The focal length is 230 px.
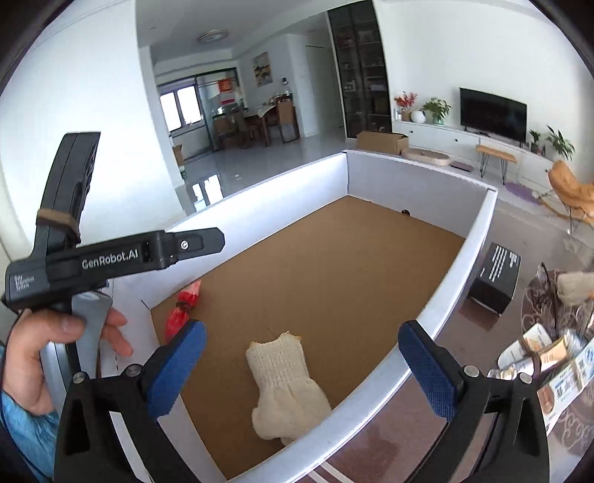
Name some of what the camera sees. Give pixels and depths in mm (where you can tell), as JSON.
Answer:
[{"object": "red snack packet", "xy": [182, 308], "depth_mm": 258}, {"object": "cluttered round table", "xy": [557, 409]}, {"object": "cream knit glove", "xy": [286, 383], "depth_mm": 171}, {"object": "black carton", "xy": [498, 275]}]

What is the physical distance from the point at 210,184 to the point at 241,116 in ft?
6.99

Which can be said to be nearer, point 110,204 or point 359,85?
point 110,204

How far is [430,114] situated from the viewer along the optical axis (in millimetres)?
2146

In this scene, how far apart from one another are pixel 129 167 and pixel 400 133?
3.08m

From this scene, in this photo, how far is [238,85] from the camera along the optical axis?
448.2 centimetres

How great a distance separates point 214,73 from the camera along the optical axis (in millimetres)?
3945

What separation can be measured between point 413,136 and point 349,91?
4.043 feet

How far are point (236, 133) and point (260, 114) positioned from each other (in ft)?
3.62

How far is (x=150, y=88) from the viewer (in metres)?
1.96

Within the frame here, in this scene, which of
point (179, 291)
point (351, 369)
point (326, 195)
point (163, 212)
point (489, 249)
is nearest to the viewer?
point (351, 369)

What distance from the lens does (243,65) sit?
13.106 feet

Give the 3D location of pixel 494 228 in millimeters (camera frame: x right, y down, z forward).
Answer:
(376, -52, 322)

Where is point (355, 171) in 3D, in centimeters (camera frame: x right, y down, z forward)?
(11.5, -17.7, 44.9)

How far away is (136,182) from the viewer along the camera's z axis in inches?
54.95

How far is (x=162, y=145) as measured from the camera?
2445 mm

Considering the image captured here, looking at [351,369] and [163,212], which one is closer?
[351,369]

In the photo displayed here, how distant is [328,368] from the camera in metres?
0.20
